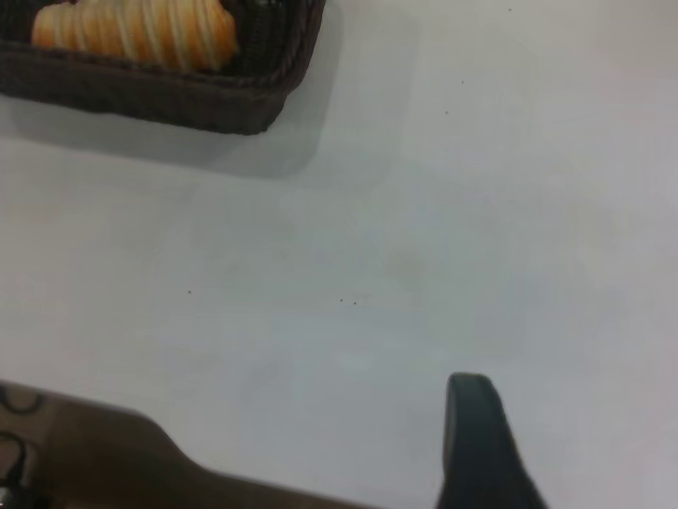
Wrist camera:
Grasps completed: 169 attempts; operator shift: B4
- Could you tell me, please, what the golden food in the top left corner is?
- A ridged piece of bread
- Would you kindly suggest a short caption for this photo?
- Bread in a basket on a pale surface
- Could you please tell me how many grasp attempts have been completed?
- 169 attempts
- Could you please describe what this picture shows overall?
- A mostly bare, pale surface with a few small dark specks fills the view. A dark brown basket holding a golden, ridged piece of bread is partly visible at the upper left. A dark gripper finger reaches in at the bottom right, and something brown shows at the bottom left.
- At what distance from the camera does the spot at 571,156 appear?
- Depth: 51.9 cm.
